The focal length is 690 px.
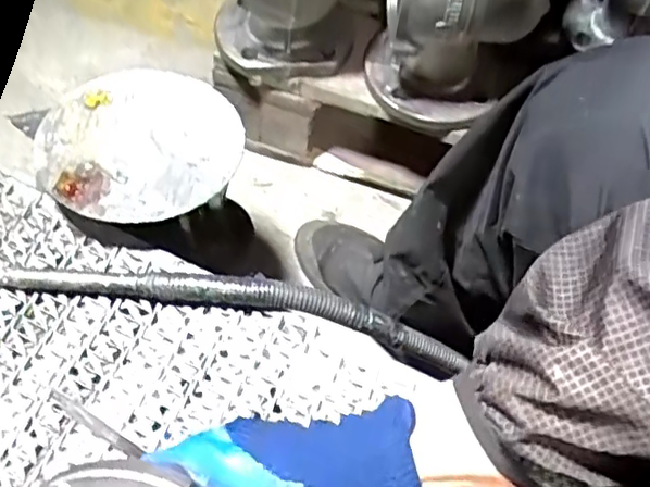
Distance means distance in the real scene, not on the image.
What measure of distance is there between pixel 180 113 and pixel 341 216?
0.316 metres

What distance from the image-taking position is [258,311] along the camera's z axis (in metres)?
0.533

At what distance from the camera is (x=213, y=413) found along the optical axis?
49.3cm

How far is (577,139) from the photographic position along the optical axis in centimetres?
34.2

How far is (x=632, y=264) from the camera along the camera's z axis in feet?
0.924

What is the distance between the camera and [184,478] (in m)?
0.336

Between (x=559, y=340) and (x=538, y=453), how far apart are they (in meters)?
0.046

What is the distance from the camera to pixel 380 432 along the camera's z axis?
31.5 centimetres

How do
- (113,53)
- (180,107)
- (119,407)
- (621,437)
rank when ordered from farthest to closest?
(113,53), (180,107), (119,407), (621,437)

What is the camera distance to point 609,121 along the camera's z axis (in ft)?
1.101

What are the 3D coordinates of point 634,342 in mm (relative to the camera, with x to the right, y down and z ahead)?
(122, 39, 273)

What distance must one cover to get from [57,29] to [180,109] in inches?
18.10

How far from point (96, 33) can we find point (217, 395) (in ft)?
2.108

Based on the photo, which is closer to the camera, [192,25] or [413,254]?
[413,254]

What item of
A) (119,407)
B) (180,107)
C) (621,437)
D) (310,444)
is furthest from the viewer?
(180,107)

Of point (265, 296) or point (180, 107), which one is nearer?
point (265, 296)

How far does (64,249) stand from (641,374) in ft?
1.456

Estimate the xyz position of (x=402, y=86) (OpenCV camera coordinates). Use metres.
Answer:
(0.087, -0.176, 0.772)

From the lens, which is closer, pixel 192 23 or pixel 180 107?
pixel 180 107

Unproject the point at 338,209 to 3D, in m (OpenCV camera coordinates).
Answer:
(0.017, -0.043, 0.857)

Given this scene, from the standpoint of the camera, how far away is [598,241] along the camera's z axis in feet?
1.030

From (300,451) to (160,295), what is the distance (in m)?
0.238

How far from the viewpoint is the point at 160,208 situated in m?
0.535
